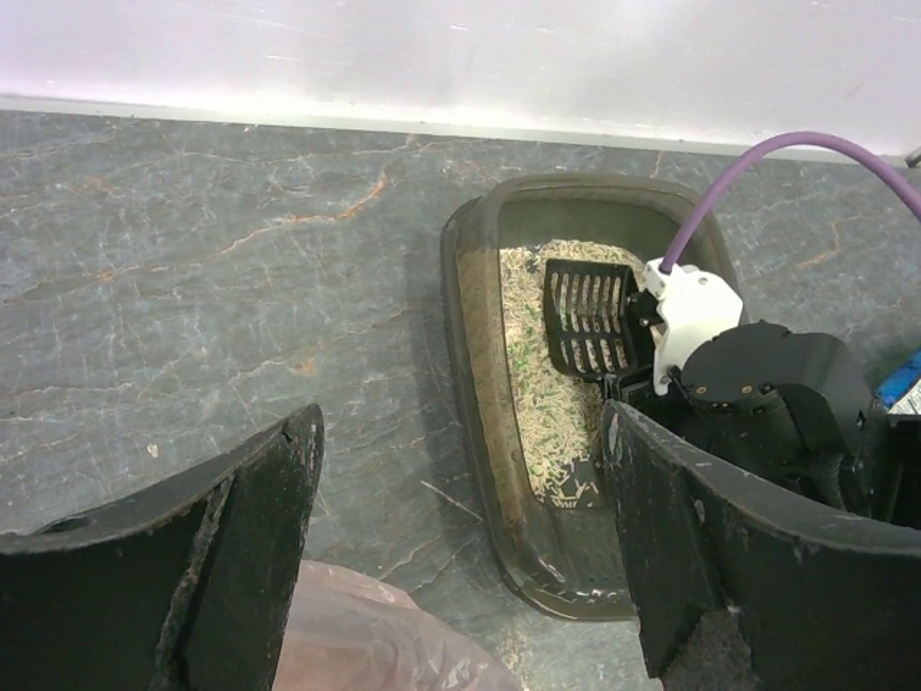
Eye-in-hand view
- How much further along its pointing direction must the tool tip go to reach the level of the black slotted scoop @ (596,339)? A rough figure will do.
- approx. 25 cm
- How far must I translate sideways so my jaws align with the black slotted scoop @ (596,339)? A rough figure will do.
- right 12 cm
